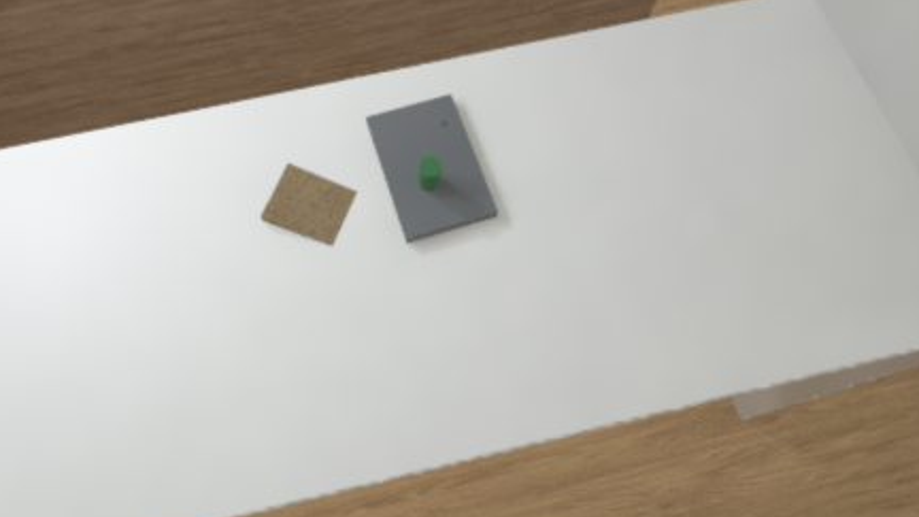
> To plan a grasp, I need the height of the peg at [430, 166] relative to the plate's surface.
4.5 cm
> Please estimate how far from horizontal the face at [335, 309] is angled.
0 deg
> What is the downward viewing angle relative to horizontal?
70 deg
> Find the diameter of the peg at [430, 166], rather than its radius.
3.0 cm
